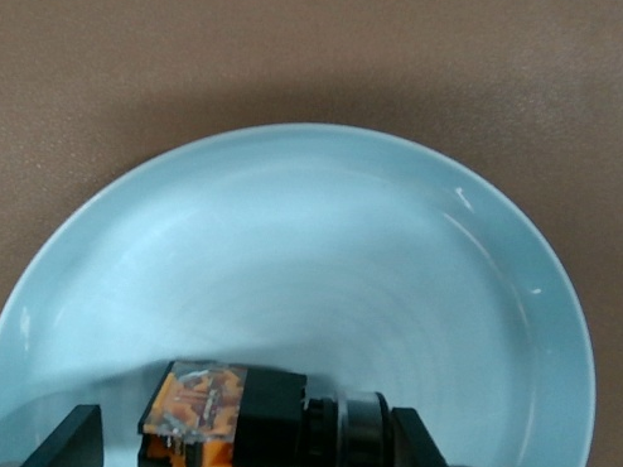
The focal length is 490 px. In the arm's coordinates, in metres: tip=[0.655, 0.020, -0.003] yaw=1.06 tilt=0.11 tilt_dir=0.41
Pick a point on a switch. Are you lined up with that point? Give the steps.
Switch: pixel (247, 439)
Where the gripper would land: (245, 433)
Error right in the picture ≈ 0.000 m
Error up in the picture ≈ 0.018 m
Picture right, in the arm's axes = (cos(yaw), sin(yaw)) = (cos(1.06), sin(1.06)) = (0.489, 0.872)
Picture up, in the arm's axes = (-sin(yaw), cos(yaw)) = (-0.872, 0.489)
Move = error right · picture right + error up · picture up = 0.000 · (0.489, 0.872) + 0.018 · (-0.872, 0.489) = (-0.016, 0.009) m
Target = tip + move = (0.655, 0.020) + (-0.016, 0.009) = (0.639, 0.029) m
Length of the move = √((-0.016)² + 0.009²) = 0.018 m
Lined up (within 0.02 m)? 0.018 < 0.02, so yes
